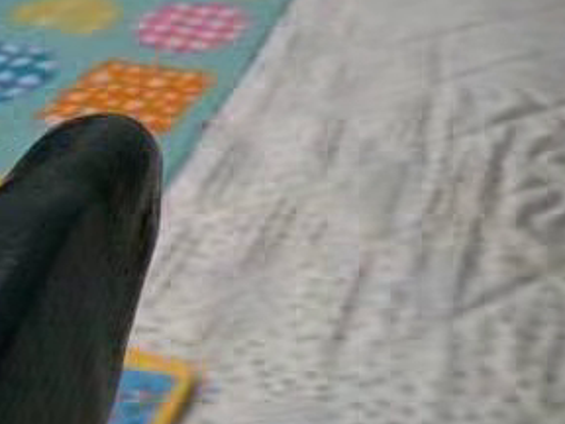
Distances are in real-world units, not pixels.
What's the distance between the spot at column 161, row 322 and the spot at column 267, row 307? 2.9 inches.
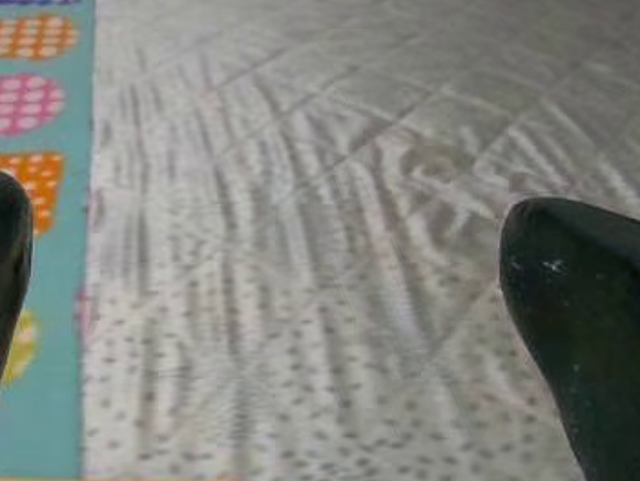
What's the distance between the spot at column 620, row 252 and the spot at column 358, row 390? 17.5 inches.
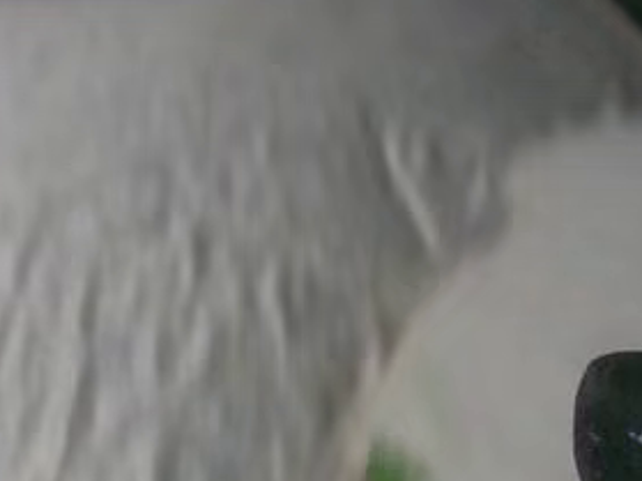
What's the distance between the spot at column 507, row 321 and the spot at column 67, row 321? 14.4 inches.
